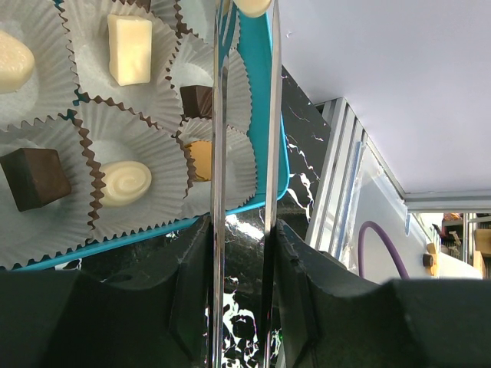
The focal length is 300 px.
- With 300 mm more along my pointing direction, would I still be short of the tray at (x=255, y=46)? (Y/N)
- N.
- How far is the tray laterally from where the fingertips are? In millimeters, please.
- Right: 7 mm.
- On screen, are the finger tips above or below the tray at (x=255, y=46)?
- Below.
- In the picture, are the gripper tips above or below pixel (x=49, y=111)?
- Below.
